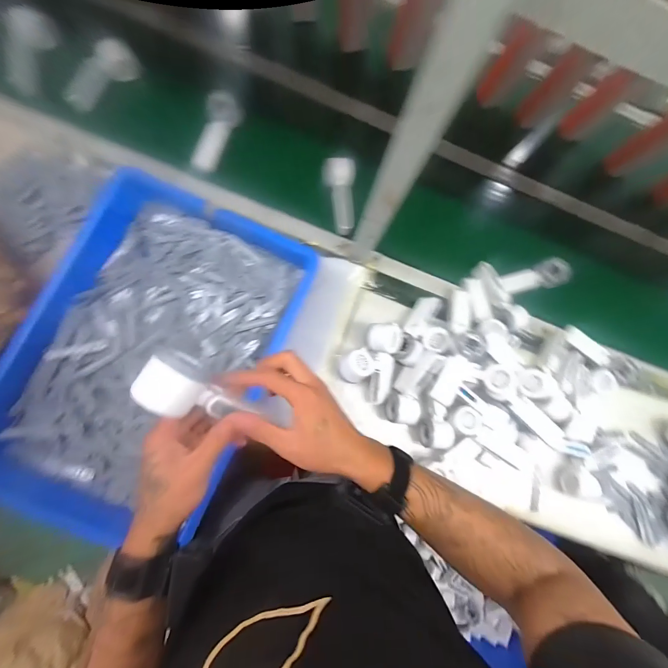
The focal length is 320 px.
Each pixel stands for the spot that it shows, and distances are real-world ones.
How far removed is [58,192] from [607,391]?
1250 millimetres

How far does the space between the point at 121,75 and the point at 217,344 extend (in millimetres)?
619

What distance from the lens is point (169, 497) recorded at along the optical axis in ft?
0.99

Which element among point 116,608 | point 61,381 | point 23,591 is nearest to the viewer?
point 116,608

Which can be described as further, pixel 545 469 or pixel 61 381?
pixel 545 469

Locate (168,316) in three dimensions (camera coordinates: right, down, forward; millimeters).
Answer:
(-315, -33, 602)

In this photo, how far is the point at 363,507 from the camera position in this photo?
1.156ft

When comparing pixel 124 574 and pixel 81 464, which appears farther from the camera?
pixel 81 464

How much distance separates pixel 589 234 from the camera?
925mm

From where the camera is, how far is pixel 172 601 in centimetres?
29.5

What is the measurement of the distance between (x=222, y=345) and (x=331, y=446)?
0.38 m

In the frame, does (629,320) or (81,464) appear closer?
(81,464)

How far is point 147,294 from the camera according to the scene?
0.60 metres

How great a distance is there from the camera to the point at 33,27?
648 mm

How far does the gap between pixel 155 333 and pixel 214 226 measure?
24.0cm

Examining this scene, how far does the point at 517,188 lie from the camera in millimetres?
826

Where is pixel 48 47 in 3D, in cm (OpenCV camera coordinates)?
(-60.5, -60.7, 67.2)

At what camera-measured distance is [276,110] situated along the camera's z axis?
2.685 ft

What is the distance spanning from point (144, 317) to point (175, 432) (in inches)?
13.84

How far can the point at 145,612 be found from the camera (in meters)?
0.29

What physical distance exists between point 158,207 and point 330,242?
35.8 cm

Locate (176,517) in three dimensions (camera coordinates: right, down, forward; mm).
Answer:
(-153, 178, 308)

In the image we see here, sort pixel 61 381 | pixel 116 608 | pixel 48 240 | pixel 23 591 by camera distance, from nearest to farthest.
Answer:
pixel 116 608 → pixel 61 381 → pixel 48 240 → pixel 23 591
